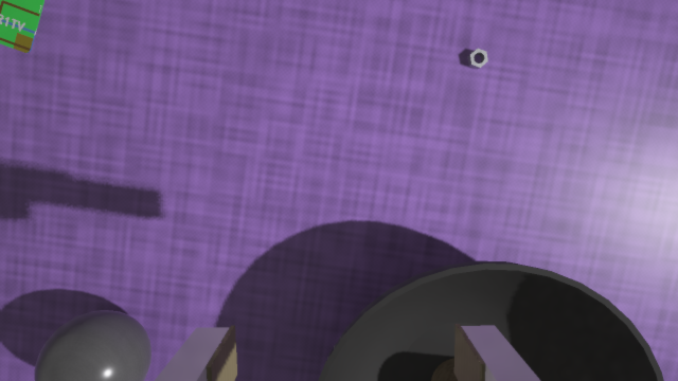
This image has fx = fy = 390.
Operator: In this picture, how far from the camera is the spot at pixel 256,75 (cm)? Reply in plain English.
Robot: The spot at pixel 256,75 sits 23cm from the camera.
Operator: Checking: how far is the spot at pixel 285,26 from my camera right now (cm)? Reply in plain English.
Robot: Seen from the camera, the spot at pixel 285,26 lies at a depth of 23cm.
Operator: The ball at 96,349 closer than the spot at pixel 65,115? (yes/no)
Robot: Yes.
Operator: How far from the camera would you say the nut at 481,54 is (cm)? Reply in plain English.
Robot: Judging by eye, the nut at 481,54 is 23cm from the camera.
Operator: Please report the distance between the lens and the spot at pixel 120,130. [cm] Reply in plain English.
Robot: The camera sees the spot at pixel 120,130 at a depth of 24cm.
